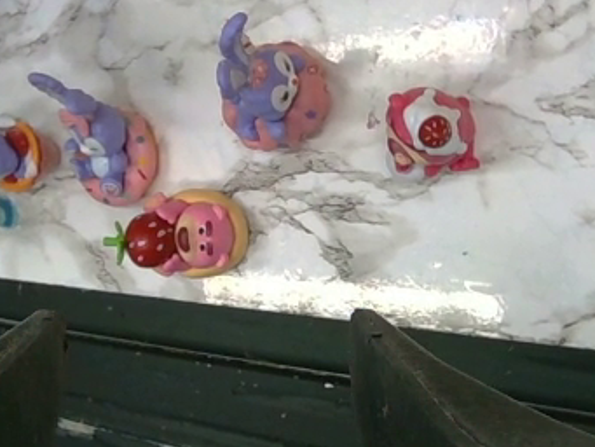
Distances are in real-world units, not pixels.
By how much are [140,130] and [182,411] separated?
183mm

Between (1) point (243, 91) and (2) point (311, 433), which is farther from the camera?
(2) point (311, 433)

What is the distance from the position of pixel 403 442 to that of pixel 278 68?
0.827 feet

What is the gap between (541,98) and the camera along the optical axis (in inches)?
12.91

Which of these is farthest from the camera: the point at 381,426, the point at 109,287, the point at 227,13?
the point at 109,287

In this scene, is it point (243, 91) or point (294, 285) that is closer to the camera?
point (243, 91)

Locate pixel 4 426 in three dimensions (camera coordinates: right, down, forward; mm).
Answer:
(-47, 32, 104)

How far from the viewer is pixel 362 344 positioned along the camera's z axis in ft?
0.451

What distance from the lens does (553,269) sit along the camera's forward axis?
334mm

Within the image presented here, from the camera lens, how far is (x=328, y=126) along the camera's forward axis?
0.374 m

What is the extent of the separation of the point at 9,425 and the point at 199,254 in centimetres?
27.2

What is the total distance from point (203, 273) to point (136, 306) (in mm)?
80

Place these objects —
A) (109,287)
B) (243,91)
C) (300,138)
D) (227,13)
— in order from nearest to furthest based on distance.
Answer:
(243,91) → (300,138) → (227,13) → (109,287)

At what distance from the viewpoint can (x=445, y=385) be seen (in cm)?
10.1

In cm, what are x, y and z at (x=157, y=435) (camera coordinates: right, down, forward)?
(-9.4, 14.3, 45.3)

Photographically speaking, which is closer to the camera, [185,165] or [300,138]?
[300,138]

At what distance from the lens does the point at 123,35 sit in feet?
1.396

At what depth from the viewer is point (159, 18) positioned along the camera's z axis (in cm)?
41.2

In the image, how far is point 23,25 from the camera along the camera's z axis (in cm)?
46.1

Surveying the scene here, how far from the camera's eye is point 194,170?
41.4 cm

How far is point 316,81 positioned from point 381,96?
35mm

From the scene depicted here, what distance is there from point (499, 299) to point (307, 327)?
0.108 metres

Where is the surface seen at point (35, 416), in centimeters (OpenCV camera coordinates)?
(-4.8, 3.6, 12.2)
